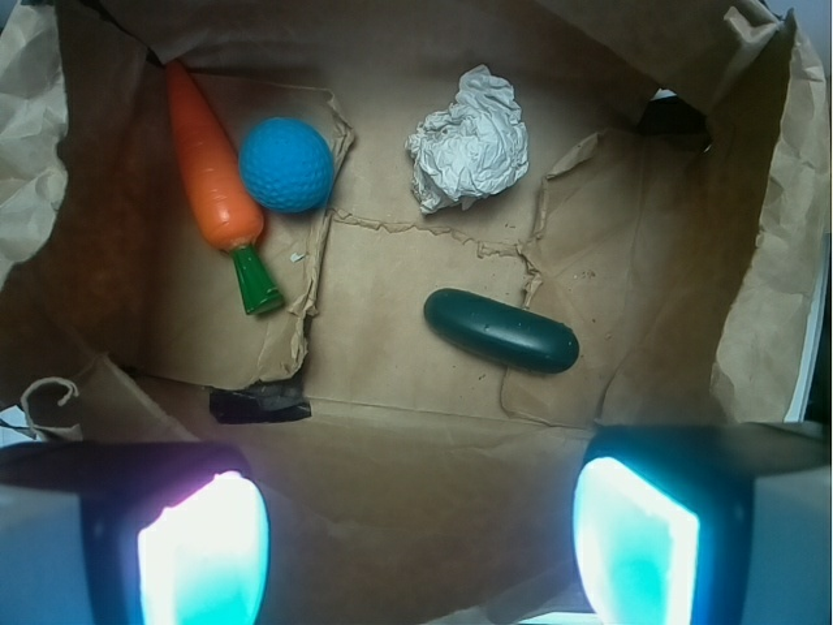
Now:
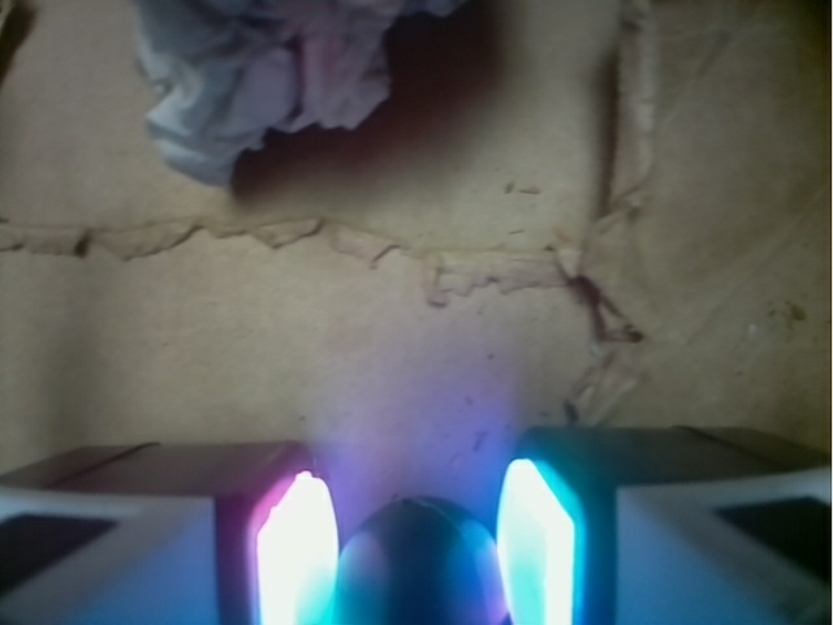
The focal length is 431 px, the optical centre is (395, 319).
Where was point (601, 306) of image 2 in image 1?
[528, 263]
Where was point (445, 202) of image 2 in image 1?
[487, 228]
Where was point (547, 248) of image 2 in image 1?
[514, 245]
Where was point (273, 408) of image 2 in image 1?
[430, 282]
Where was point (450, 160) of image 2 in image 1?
[490, 215]
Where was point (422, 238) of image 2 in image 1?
[479, 238]
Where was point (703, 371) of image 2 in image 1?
[557, 287]
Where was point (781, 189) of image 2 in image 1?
[590, 235]
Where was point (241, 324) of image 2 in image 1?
[423, 256]
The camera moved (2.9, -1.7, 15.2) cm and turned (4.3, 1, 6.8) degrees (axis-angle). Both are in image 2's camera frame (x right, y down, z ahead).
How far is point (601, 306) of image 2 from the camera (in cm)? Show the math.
In image 1: (528, 263)
Lens distortion: small
Corrected for the turn = (528, 263) rotated by (-4.3, -1, -6.8) degrees = (513, 281)
Parallax in x = 513 − 601 = -88 px
Pixels from centre = 513 − 395 = 118 px
Depth = (focal length × move right − pixels from centre × move ahead) ÷ parallax = (431 × 2.9 − 118 × 15.2) ÷ (-88) = (1249.9 − 1793.6) ÷ (-88) = -543.7 ÷ (-88) = 6.2 cm
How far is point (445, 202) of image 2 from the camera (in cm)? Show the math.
In image 1: (487, 228)
Lens distortion: small
Corrected for the turn = (487, 228) rotated by (-4.3, -1, -6.8) degrees = (469, 252)
Parallax in y = 252 − 202 = 50 px
Pixels from centre = 252 − 319 = -67 px
Depth = (focal length × move down − pixels from centre × move ahead) ÷ parallax = (431 × (-1.7) − (-67) × 15.2) ÷ 50 = (-732.7 − (-1018.4)) ÷ 50 = 285.7 ÷ 50 = 5.7 cm
